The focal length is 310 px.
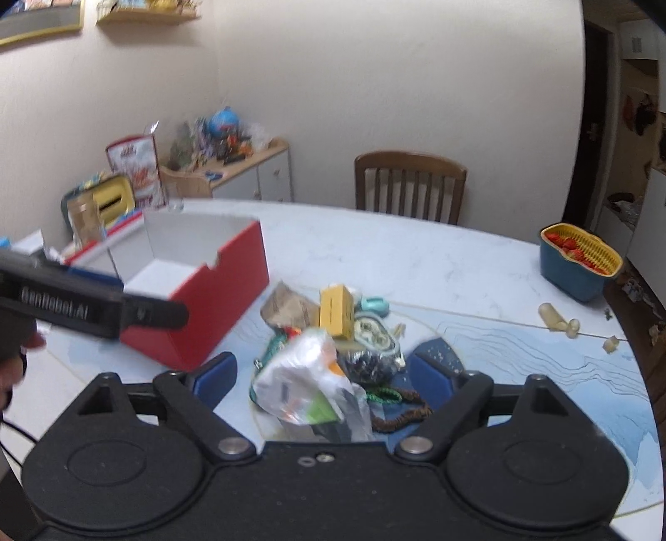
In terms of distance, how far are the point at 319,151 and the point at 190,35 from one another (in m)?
0.817

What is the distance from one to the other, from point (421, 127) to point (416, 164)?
0.533ft

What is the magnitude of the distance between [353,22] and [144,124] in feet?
2.931

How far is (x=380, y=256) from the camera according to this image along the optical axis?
1.786ft

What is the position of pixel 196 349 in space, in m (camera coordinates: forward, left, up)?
(0.328, 0.149, -0.075)

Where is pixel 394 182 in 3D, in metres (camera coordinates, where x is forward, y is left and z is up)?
(1.226, -0.285, 0.426)

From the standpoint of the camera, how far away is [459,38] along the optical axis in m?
0.824

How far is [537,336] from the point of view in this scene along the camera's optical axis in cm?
36.4

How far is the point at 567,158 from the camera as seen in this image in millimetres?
930

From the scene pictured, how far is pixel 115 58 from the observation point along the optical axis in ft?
2.061

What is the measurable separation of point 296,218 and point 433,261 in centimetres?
31.7

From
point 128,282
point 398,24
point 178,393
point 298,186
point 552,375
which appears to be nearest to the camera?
point 178,393

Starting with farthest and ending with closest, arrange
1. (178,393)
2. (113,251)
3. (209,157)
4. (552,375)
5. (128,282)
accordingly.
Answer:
1. (209,157)
2. (128,282)
3. (113,251)
4. (552,375)
5. (178,393)

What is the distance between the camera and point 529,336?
0.367 m

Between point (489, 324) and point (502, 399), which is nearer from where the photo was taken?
point (502, 399)

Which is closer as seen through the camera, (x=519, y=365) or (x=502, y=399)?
(x=502, y=399)

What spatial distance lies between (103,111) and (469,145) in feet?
4.423

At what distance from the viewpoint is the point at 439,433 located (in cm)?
6.0

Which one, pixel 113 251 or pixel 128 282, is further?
pixel 128 282

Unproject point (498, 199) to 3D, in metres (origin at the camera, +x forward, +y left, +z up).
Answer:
(1.153, -0.741, 0.362)

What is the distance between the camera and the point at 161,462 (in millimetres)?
46

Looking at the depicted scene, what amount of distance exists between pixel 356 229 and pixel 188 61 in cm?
109.4

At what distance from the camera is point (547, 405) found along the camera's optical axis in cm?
7.0
